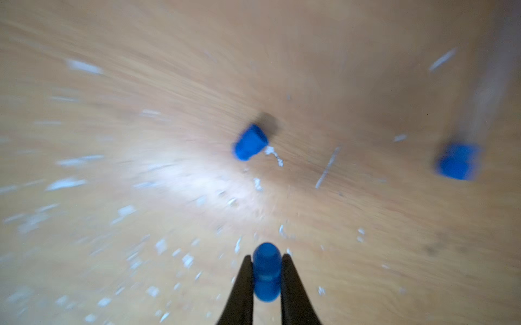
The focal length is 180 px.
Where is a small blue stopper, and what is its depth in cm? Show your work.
Pixel: (458, 163)
Edges: (455, 179), (461, 143)
Span in the image = sqrt((461 - 455)^2 + (179 - 143)^2) = 36 px
Actual span: about 2.2 cm
Distance = focal length * actual span / span in the image = 180 * 2.2 / 36 = 11.0 cm
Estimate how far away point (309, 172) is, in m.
0.127
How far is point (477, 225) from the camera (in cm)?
14.2
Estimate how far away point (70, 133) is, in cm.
11.9
